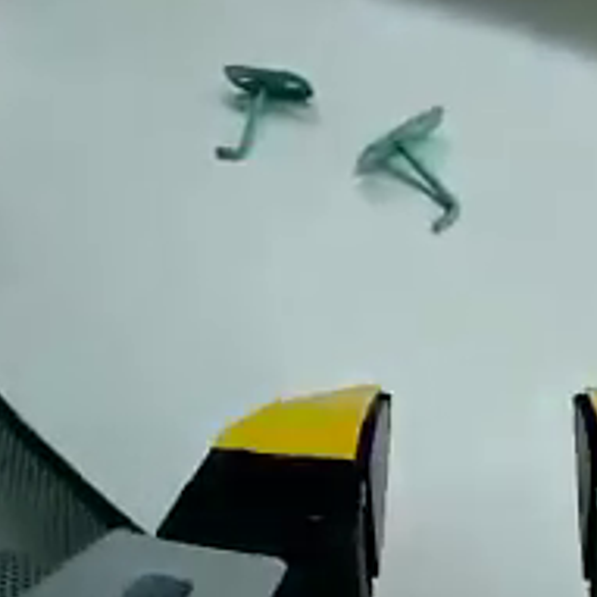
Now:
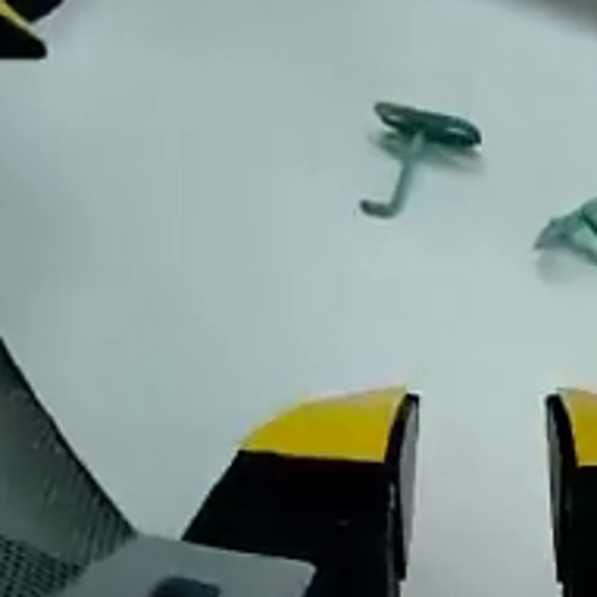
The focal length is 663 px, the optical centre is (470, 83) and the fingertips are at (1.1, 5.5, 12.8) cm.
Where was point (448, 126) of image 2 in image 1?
[286, 82]
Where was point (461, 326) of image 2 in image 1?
[297, 245]
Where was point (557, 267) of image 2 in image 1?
[378, 189]
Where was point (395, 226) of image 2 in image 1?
[241, 167]
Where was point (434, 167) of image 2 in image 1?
[275, 117]
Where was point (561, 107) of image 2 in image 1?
[384, 62]
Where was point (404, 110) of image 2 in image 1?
[250, 71]
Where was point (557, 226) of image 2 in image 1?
[374, 152]
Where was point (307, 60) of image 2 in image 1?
[168, 41]
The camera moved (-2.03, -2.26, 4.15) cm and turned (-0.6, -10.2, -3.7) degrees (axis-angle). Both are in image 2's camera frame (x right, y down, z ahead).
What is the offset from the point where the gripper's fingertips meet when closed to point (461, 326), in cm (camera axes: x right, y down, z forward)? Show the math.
In image 1: (297, 245)
Lens distortion: small
Without the rotation = (297, 245) rotated by (0.6, 10.2, 3.7) degrees = (409, 225)
Shift in y = 225 - 326 = -101 px
Pixels from centre = 225 - 83 = 142 px
Depth = (focal length × move down - pixels from centre × move ahead) / shift = (663 × (-2.26) - 142 × 4.15) / (-101) = (-1498.38 - 589.3) / (-101) = -2087.68 / (-101) = 20.7 cm
Right of the camera ≈ -0.3 cm
Down from the camera ≈ 8.0 cm
Offset = (right, down, depth) - fingertips = (-0.3, 8.0, 20.7) - (1.1, 5.5, 12.8) = (-1.4, 2.5, 7.9) cm
Would closing now pinch that exact spot? no
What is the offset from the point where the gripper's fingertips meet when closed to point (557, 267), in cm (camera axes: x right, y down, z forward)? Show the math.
In image 1: (378, 189)
Lens distortion: small
Without the rotation = (378, 189) rotated by (0.6, 10.2, 3.7) degrees = (490, 179)
Shift in y = 179 - 267 = -88 px
Pixels from centre = 179 - 83 = 96 px
Depth = (focal length × move down - pixels from centre × move ahead) / shift = (663 × (-2.26) - 96 × 4.15) / (-88) = (-1498.38 - 398.4) / (-88) = -1896.78 / (-88) = 21.6 cm
Right of the camera ≈ 2.9 cm
Down from the camera ≈ 6.2 cm
Offset = (right, down, depth) - fingertips = (2.9, 6.2, 21.6) - (1.1, 5.5, 12.8) = (1.8, 0.7, 8.8) cm
Would closing now pinch that exact spot? no
